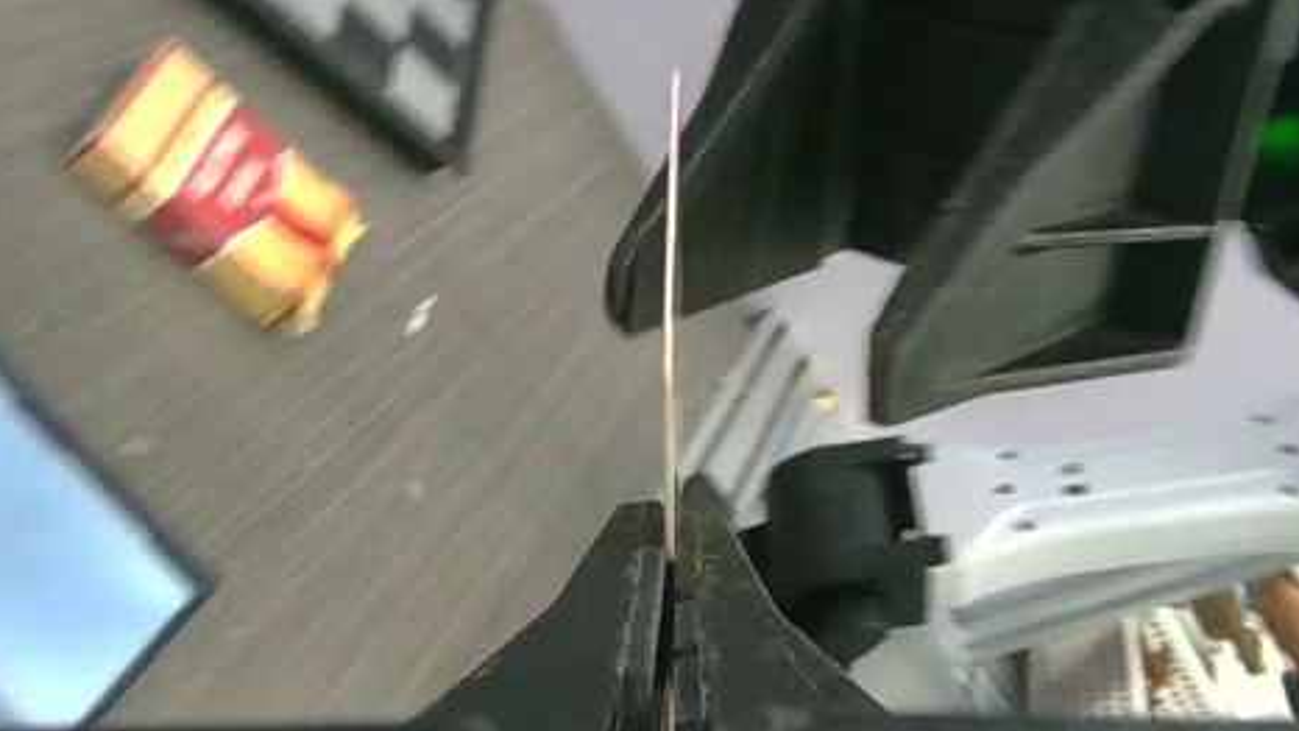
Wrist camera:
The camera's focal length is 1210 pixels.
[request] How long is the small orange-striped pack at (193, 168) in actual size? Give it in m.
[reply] Estimated 0.10 metres.
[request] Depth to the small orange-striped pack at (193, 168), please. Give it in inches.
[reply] Roughly 17 inches from the viewpoint.
